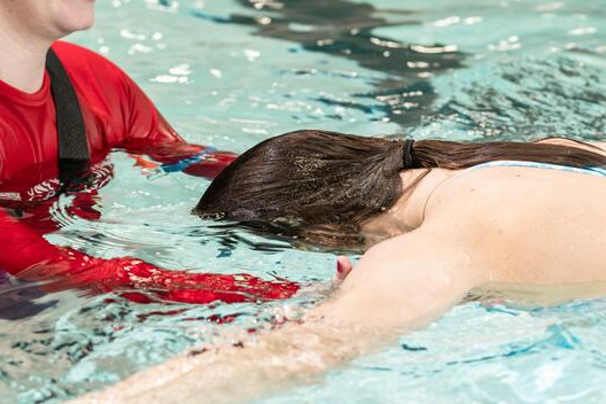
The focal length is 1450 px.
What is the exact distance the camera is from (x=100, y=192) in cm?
352

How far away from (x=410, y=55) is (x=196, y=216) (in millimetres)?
2031

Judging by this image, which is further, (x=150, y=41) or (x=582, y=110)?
(x=150, y=41)

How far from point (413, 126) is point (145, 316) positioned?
1.69m

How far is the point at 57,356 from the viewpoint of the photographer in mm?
2663

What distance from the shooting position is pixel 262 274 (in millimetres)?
3130

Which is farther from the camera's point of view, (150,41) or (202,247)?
(150,41)

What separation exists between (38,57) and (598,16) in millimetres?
2968

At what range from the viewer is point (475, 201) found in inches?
102

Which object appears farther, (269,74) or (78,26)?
(269,74)

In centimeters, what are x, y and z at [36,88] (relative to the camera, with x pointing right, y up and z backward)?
(-60, 25, -329)

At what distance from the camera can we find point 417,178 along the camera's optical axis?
2.82 meters

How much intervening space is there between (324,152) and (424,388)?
23.3 inches

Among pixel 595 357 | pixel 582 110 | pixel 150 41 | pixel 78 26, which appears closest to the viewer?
pixel 595 357

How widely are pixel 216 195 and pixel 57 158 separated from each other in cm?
52

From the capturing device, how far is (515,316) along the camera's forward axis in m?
2.72

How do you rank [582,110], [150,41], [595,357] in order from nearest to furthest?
[595,357], [582,110], [150,41]

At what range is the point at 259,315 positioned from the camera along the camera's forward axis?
2756mm

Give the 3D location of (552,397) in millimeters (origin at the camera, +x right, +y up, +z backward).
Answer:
(435, -342, -2508)

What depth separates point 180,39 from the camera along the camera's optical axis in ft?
17.4

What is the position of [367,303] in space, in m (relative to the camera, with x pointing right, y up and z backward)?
(0.11, -0.17, -2.42)

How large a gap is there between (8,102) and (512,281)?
4.06 feet

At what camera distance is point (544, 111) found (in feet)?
14.2
